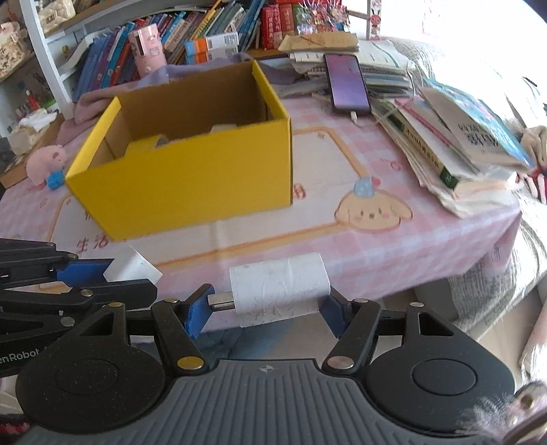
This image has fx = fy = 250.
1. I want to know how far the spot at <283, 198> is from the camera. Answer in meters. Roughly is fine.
Maybe 0.29 meters.
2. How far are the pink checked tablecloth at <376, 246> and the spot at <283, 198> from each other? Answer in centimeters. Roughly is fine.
12 centimeters or so.
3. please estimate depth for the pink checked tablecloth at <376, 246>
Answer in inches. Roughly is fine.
10 inches or so.
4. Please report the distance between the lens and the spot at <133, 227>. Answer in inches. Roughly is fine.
Estimated at 11 inches.
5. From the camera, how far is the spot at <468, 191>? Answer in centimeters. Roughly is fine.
Close to 28 centimeters.
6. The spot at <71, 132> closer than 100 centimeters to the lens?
Yes.
